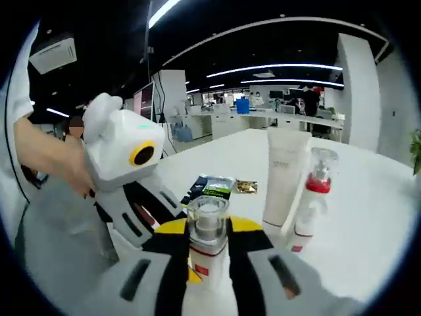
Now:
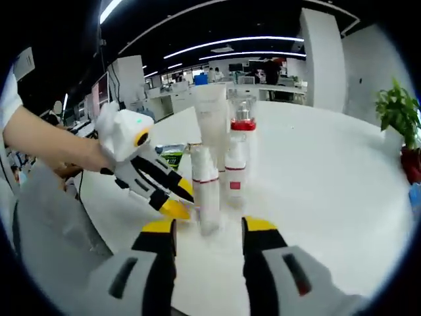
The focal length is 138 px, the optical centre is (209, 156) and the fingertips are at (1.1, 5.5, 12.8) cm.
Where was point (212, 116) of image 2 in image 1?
[289, 169]
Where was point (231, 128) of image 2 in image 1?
[307, 188]
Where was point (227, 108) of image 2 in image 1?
[307, 164]
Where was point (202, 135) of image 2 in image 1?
[271, 188]
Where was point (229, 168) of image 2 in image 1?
[299, 234]
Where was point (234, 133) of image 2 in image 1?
[309, 194]
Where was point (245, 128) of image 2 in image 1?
[322, 190]
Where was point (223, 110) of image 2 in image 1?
[303, 165]
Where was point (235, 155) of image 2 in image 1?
[307, 221]
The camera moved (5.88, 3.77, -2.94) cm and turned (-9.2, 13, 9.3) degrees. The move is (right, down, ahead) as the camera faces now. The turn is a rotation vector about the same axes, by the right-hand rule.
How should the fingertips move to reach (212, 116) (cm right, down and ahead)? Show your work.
Match in image 1: (289, 169)
Lens distortion: too large to triangulate
Estimated depth ≈ 20.4 cm
Right of the camera ≈ 0.5 cm
Down from the camera ≈ -6.2 cm
From the fingertips = (right, down, depth) − fingertips = (0.5, -6.2, 20.4) − (1.1, 5.5, 12.8) = (-0.6, -11.7, 7.6) cm
If I closed now, would that point be between the fingertips? no
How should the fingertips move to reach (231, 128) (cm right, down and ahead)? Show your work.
Match in image 1: (307, 188)
Lens distortion: too large to triangulate
Estimated depth ≈ 19.7 cm
Right of the camera ≈ 3.3 cm
Down from the camera ≈ -4.1 cm
From the fingertips = (right, down, depth) − fingertips = (3.3, -4.1, 19.7) − (1.1, 5.5, 12.8) = (2.2, -9.6, 6.9) cm
If I closed now, would that point be between the fingertips? no
